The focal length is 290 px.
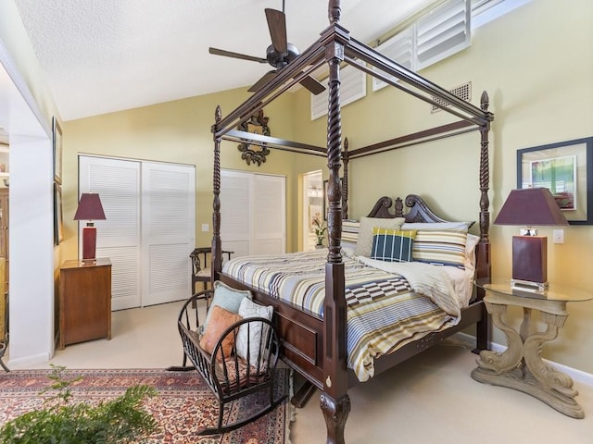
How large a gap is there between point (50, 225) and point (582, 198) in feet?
14.5

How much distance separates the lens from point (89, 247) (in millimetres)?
3143

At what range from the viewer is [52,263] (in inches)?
102

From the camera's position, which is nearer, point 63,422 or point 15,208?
point 63,422

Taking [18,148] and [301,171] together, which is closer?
[18,148]

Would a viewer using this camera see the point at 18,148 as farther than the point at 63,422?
Yes

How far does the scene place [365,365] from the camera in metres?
1.54

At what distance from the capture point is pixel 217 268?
117 inches

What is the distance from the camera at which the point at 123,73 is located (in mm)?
2758

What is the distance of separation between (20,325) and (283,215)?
3724 millimetres

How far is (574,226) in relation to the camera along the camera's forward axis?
7.62 feet

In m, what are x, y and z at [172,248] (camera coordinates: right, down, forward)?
(-1.81, 0.39, 4.26)

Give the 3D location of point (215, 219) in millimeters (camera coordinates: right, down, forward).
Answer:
(-831, -24, 2994)

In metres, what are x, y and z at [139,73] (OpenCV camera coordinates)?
(-1.56, -1.48, 2.90)

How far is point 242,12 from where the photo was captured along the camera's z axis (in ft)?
8.24

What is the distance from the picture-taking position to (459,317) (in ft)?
7.18

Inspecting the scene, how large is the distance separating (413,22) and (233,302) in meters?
3.75

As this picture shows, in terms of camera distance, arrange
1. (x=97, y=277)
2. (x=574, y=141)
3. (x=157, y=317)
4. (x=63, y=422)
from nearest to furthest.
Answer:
(x=63, y=422), (x=574, y=141), (x=97, y=277), (x=157, y=317)

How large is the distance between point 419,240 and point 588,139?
1.47 metres

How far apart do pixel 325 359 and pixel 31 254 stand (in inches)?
105

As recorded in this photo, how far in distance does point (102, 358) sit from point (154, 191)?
2.23 m

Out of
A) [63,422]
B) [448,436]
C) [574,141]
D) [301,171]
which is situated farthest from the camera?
[301,171]

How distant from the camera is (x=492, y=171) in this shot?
282 centimetres
